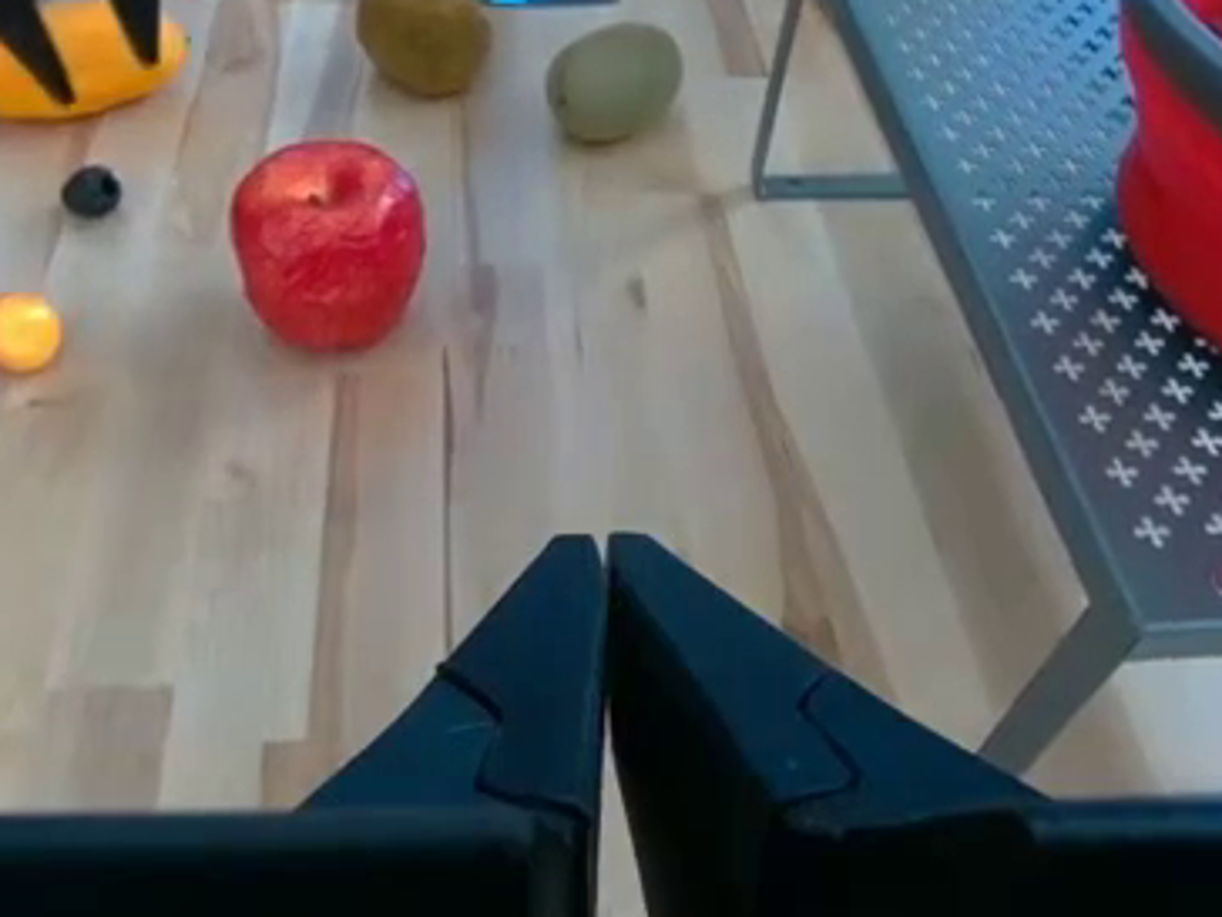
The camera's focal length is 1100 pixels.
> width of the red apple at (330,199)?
7.0 cm.
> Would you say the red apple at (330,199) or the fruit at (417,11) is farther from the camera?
The fruit.
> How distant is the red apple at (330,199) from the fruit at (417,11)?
17.6 cm.
